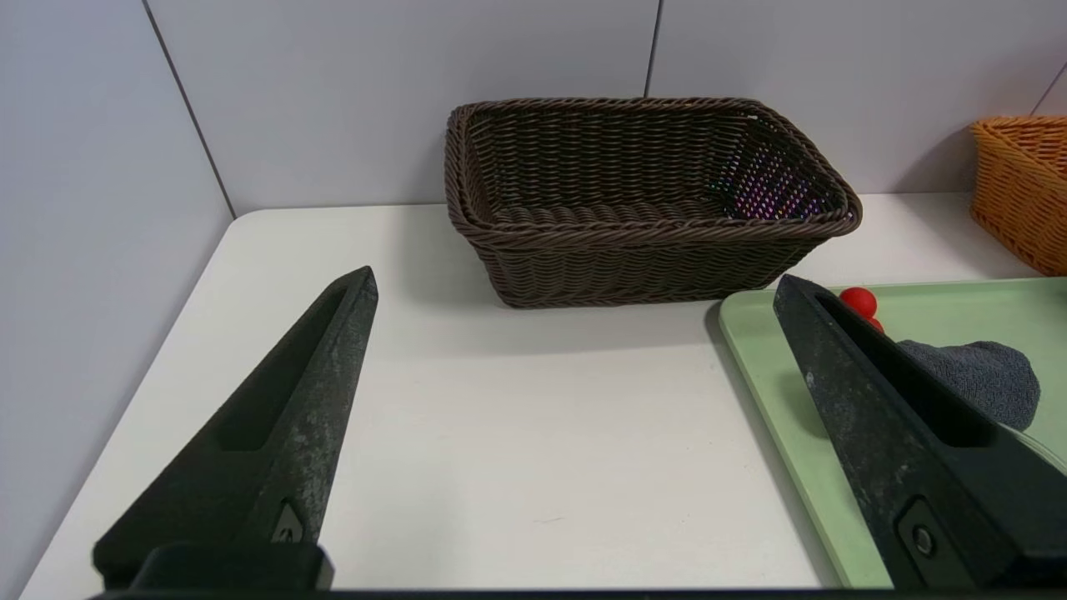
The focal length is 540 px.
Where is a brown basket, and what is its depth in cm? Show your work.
Location: (651, 258)
Edges: (447, 206), (855, 192)
Size in pixels = √((855 - 447)² + (206 - 192)²) = 408 px
Real size ≈ 29.4 cm
Distance from the camera = focal length · real size / size in pixels = 540 · 29.4 / 408 = 38.9 cm
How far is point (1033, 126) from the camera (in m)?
0.530
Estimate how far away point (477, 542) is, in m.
0.298
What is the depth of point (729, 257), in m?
0.394
